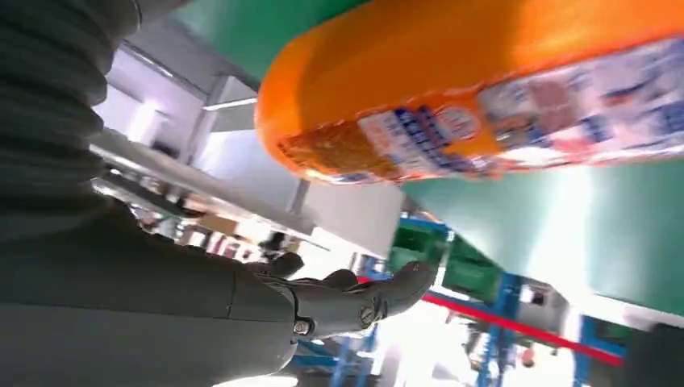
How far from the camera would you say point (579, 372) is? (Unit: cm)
About 192.5 cm from the camera.

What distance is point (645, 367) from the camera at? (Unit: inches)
The camera is 29.5 in from point (645, 367).

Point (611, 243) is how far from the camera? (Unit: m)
Roughly 0.341 m.

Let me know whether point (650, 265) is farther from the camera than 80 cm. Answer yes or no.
No.

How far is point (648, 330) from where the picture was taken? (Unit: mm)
789 mm from the camera.

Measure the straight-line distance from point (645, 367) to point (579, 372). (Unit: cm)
About 148.4 cm.

